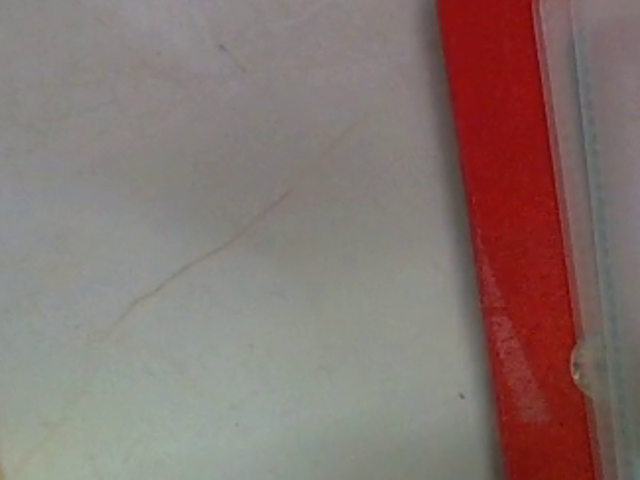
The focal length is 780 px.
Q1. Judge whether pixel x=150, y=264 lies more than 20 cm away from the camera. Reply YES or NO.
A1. NO

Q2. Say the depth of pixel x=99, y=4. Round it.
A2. 9 cm

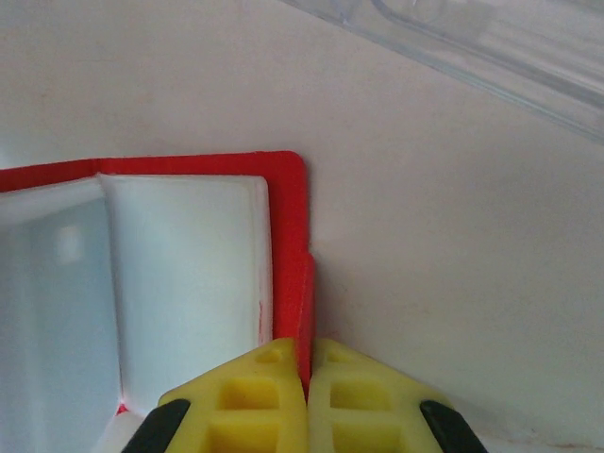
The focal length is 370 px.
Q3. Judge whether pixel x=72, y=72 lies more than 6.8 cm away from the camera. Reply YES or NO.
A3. YES

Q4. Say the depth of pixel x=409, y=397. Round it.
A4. 6 cm

